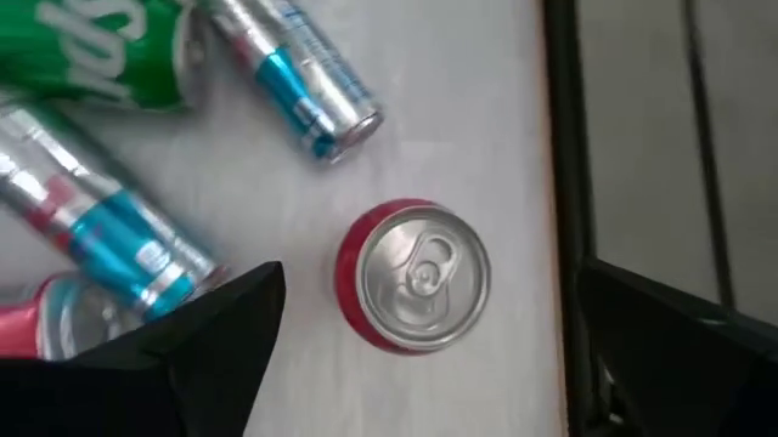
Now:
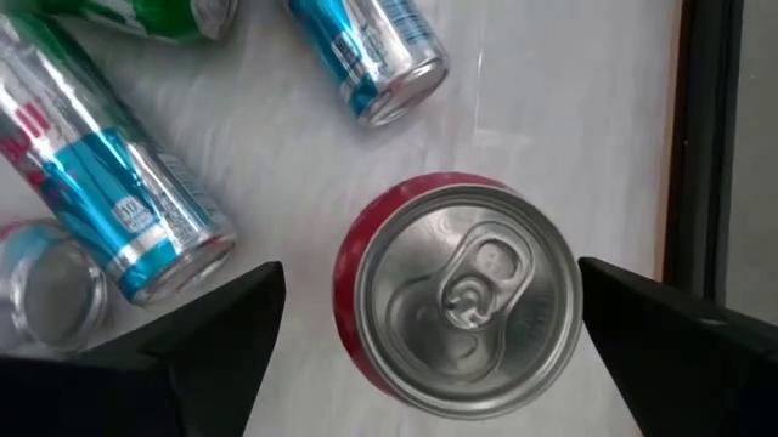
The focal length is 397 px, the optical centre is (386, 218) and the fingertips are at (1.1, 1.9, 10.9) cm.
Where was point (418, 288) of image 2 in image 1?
[393, 275]
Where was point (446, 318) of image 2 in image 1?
[413, 291]
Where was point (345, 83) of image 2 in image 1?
[307, 135]
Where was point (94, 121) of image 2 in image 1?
[107, 187]
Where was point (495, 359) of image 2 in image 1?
[446, 310]
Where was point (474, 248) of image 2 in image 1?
[424, 245]
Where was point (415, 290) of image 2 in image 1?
[391, 277]
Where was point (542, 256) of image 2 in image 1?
[465, 244]
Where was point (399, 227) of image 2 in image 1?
[376, 240]
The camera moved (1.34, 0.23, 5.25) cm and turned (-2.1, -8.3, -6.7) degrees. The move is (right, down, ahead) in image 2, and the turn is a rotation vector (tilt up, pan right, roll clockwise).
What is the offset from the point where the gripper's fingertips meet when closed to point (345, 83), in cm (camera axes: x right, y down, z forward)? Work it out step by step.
In image 1: (307, 135)
Lens distortion: small
With the camera's turn undone = (307, 135) rotated by (2.1, 8.3, 6.7) degrees = (376, 116)
Parallax in y = 116 - 83 = 33 px
Pixels from centre = 116 - 218 = -102 px
Depth = (focal length * move down - pixels from centre * move ahead) / parallax = (397 * 0.23 - (-102) * 5.25) / 33 = (91.31 - (-535.5)) / 33 = 626.81 / 33 = 19.0 cm
Right of the camera = (x - centre x) * depth / focal length = (345 - 386) * 19.0 / 397 = -2.0 cm
Down from the camera = (y - centre y) * depth / focal length = (83 - 218) * 19.0 / 397 = -6.5 cm
From the fingertips = (right, down, depth) - fingertips = (-2.0, -6.5, 19.0) - (1.1, 1.9, 10.9) = (-3.1, -8.4, 8.1) cm
Would closing now pinch that exact spot? no
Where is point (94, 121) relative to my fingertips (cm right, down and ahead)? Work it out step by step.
In image 1: (107, 187)
Lens distortion: small
With the camera's turn undone = (107, 187) rotated by (2.1, 8.3, 6.7) degrees = (190, 149)
Parallax in x = 190 - 94 = 96 px
Pixels from centre = 190 - 386 = -196 px
Depth = (focal length * move right - pixels from centre * move ahead) / parallax = (397 * 1.34 - (-196) * 5.25) / 96 = (531.98 - (-1029)) / 96 = 1560.98 / 96 = 16.3 cm
Right of the camera ~ -12.2 cm
Down from the camera ~ -4.0 cm
From the fingertips = (right, down, depth) - fingertips = (-12.2, -4.0, 16.3) - (1.1, 1.9, 10.9) = (-13.3, -5.9, 5.4) cm
Would closing now pinch that exact spot? no
